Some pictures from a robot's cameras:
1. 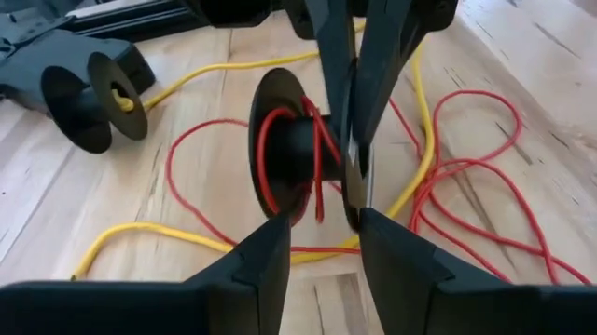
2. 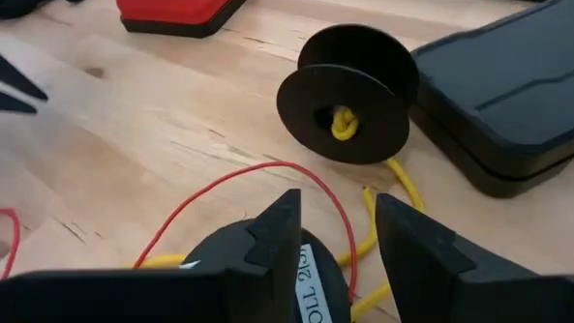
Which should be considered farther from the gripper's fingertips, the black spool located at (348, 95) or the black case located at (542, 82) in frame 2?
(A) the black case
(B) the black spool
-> (A)
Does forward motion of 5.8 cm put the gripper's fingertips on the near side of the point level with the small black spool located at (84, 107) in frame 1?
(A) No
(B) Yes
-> (B)
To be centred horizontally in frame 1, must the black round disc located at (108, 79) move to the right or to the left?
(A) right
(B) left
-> (A)
